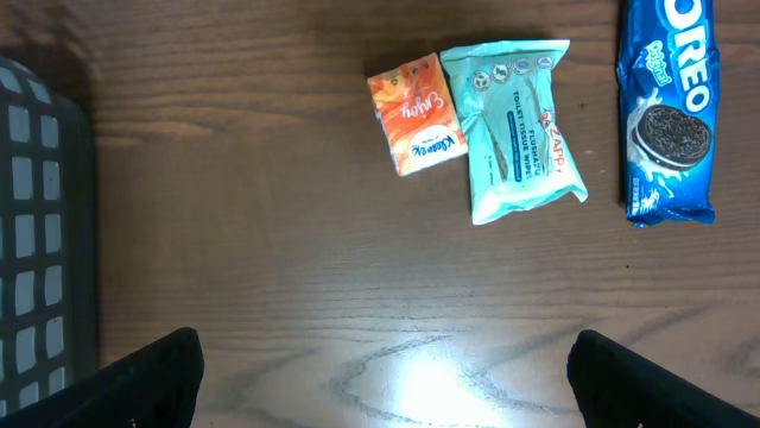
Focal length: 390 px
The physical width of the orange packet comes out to 2.0 in.
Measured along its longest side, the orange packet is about 2.9 in.
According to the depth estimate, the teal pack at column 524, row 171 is 10.2 in from the camera.
